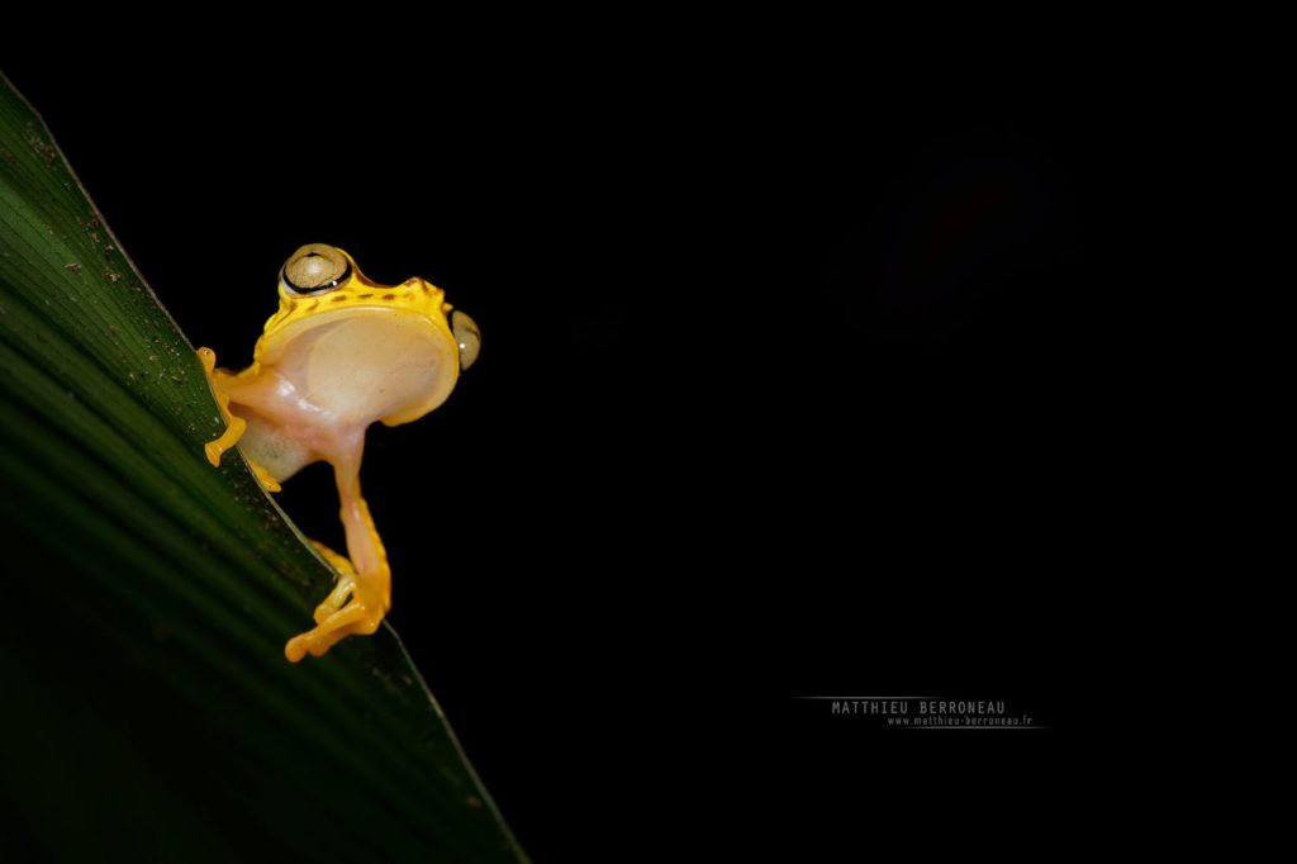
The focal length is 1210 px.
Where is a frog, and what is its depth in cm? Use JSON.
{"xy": [337, 402], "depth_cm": 7.2}
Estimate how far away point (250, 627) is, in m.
0.04
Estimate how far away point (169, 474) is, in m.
0.04
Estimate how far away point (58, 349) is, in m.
0.04
